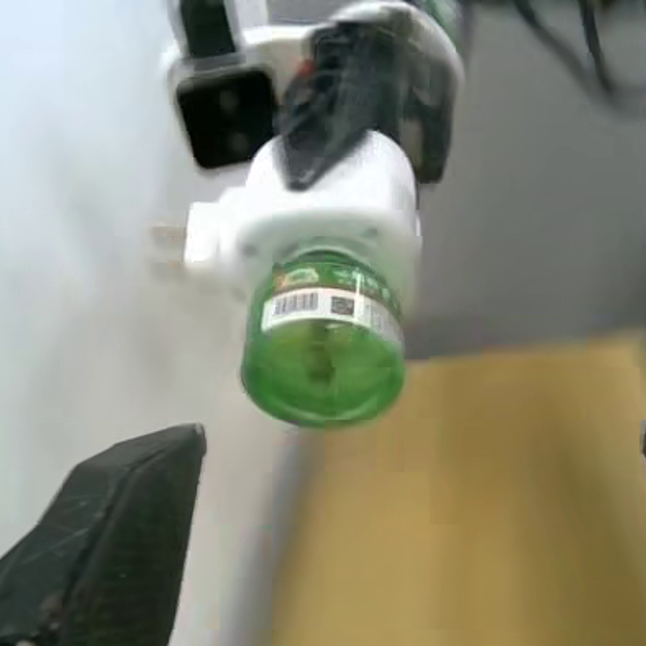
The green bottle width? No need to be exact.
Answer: 3 cm
